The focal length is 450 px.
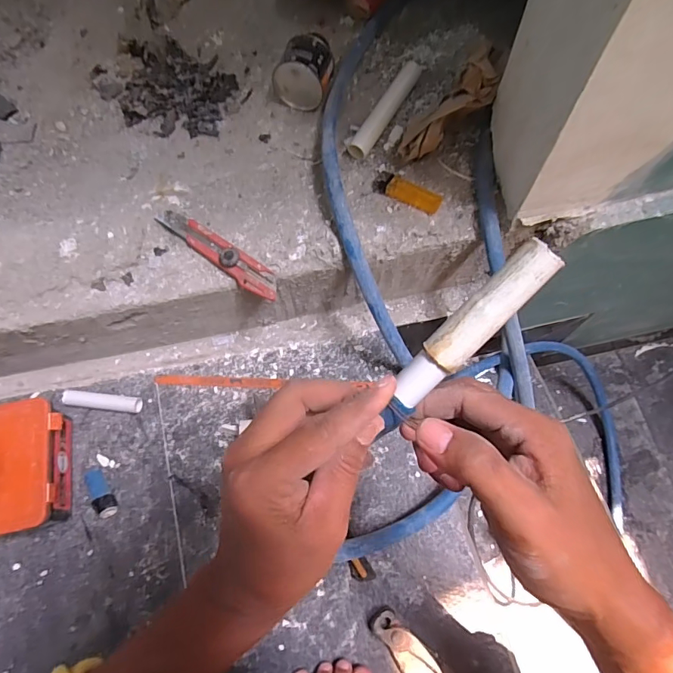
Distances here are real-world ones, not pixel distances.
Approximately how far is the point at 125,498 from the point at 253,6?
2.367ft

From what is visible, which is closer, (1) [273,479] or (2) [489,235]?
(1) [273,479]

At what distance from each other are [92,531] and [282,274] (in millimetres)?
378

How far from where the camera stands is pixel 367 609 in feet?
1.637

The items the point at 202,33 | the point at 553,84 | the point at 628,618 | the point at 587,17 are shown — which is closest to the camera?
the point at 628,618

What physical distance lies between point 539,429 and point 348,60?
56.3 centimetres

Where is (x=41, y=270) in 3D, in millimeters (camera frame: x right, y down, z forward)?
(-332, -74, 505)

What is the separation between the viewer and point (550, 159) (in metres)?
0.422

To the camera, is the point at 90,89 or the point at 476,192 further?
the point at 90,89

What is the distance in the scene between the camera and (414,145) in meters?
0.508

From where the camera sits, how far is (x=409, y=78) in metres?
0.576

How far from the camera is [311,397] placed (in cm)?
26.2

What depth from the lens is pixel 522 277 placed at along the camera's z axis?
0.747 ft

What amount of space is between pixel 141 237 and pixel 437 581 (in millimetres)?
522

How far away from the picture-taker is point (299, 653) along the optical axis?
1.590ft

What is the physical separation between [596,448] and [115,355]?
94.4 centimetres

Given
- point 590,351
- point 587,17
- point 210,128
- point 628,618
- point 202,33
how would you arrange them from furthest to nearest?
point 590,351, point 202,33, point 210,128, point 587,17, point 628,618

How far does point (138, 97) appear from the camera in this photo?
0.601 metres

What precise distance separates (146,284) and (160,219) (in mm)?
79

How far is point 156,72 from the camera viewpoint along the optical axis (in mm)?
623

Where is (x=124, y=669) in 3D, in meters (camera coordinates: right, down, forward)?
(-0.118, 0.185, 0.249)

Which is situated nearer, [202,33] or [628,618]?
[628,618]

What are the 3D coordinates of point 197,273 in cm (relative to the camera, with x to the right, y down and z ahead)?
(-16.0, -7.3, 51.7)
